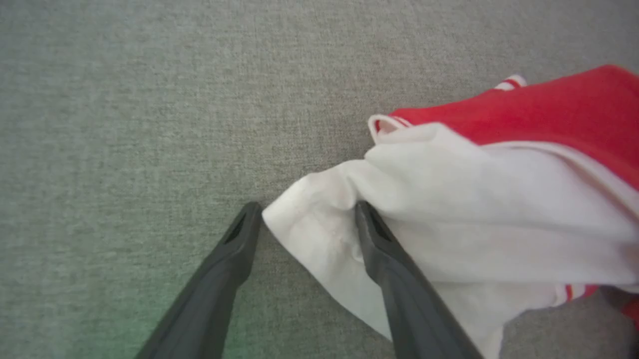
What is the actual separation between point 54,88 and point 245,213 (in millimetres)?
97

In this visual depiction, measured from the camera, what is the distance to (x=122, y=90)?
0.327 ft

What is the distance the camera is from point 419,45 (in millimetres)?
138

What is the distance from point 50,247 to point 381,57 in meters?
0.161

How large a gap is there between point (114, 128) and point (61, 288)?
59mm

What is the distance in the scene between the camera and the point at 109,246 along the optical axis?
0.083 metres

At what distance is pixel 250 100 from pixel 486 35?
156mm

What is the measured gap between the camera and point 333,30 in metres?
0.130

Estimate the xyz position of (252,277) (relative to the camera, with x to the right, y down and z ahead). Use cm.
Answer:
(-2.3, 3.7, 8.7)

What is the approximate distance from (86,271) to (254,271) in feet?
0.184

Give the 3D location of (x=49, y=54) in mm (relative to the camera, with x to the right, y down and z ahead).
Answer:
(-118, -53, 100)

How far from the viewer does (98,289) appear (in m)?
0.079

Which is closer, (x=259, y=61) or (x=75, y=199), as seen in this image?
(x=75, y=199)

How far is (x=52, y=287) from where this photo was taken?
0.251ft

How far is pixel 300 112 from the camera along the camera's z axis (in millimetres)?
109

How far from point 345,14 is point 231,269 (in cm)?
14.0

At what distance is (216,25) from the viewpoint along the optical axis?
118 millimetres

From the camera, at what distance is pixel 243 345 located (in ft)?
0.270

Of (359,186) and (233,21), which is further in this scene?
(233,21)

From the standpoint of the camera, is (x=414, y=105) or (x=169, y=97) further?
(x=414, y=105)

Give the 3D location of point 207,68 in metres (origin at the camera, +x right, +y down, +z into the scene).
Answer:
(-0.049, -0.047, 0.109)
